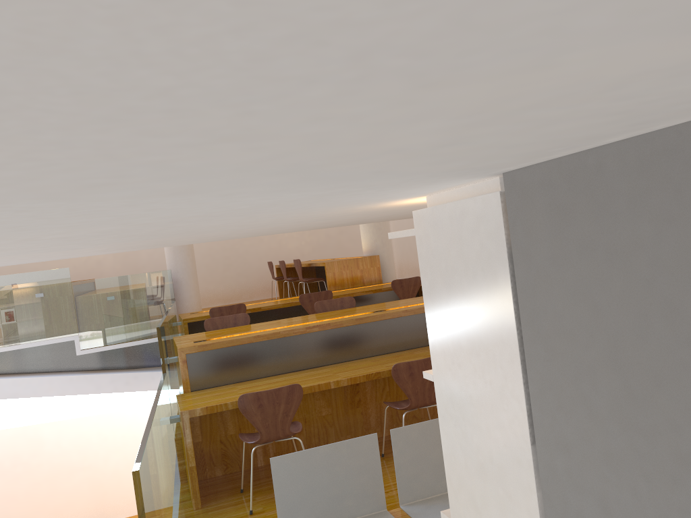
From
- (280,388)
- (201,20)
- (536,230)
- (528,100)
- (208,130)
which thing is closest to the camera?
(201,20)

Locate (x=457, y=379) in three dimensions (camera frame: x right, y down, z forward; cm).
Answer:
(23, 25, 123)

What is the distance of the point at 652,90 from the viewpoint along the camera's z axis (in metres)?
0.45

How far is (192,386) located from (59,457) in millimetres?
7377

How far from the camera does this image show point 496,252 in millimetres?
1029

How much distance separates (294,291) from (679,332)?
10235 mm

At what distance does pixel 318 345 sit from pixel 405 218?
2.14m

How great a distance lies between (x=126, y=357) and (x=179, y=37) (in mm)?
7466

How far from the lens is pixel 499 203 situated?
100cm

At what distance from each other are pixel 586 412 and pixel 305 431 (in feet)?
12.1

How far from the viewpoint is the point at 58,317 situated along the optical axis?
21.8 ft

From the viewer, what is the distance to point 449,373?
1258 millimetres

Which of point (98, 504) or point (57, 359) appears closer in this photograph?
point (57, 359)

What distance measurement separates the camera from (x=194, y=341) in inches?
172

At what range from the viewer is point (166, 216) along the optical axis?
3.20 feet

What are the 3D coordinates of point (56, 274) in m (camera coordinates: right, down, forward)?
(-3.21, 0.18, 6.65)

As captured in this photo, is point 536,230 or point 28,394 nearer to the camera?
point 536,230

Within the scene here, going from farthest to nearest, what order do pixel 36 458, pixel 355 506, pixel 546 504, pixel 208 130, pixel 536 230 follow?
pixel 36 458, pixel 355 506, pixel 546 504, pixel 536 230, pixel 208 130

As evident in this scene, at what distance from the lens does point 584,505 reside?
0.89m

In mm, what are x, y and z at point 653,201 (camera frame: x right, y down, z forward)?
(361, -68, 701)

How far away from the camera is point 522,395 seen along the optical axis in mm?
1011

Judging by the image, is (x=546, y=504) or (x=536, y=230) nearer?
(x=536, y=230)

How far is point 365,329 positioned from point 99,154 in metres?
4.19
